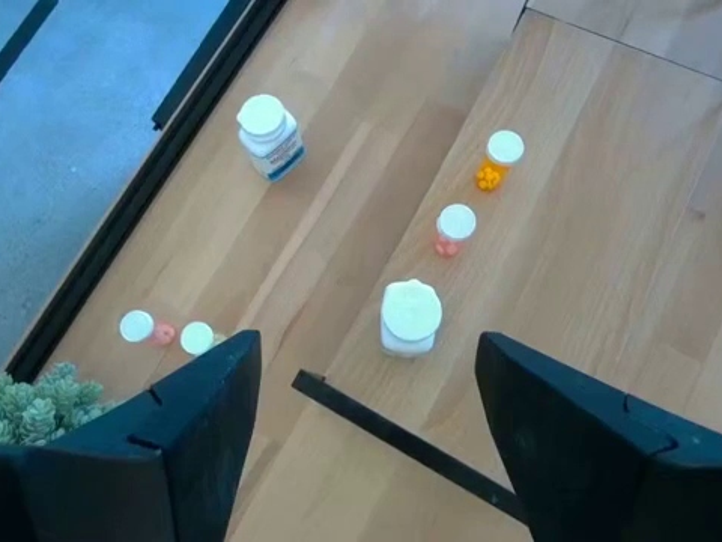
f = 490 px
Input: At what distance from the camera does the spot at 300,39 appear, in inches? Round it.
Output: about 21 inches
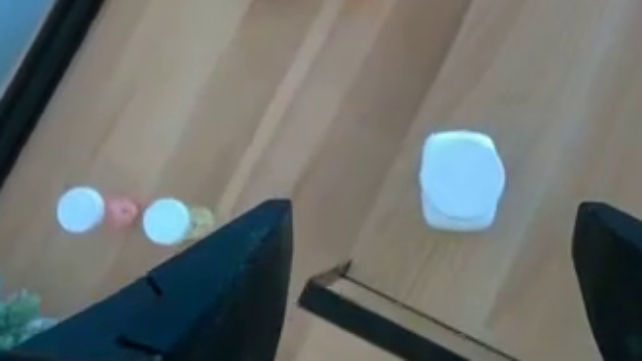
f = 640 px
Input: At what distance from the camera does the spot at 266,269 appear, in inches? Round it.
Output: about 4 inches
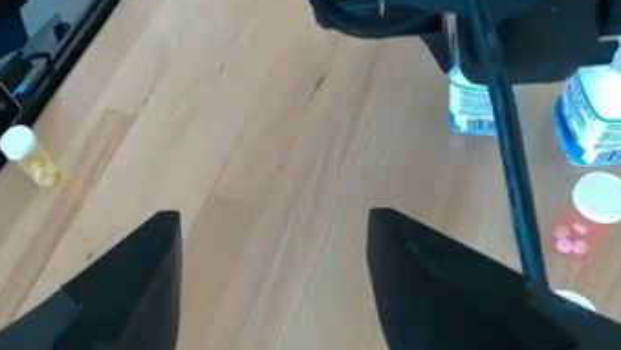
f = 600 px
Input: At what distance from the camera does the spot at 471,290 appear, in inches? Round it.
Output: about 3 inches
